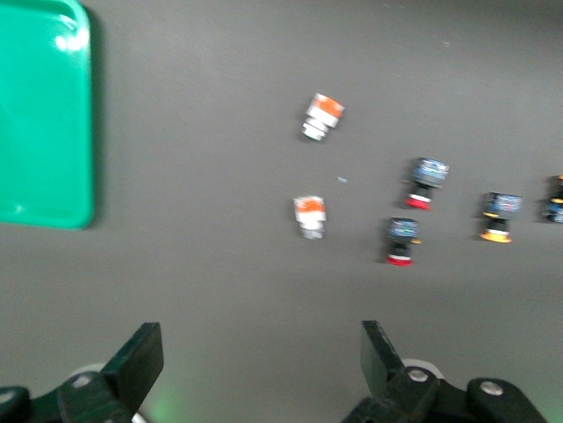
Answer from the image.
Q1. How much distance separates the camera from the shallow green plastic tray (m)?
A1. ~0.510m

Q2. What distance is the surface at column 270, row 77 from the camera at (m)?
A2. ~0.510m

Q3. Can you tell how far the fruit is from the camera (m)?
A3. fruit not found

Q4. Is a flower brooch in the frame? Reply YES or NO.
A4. NO

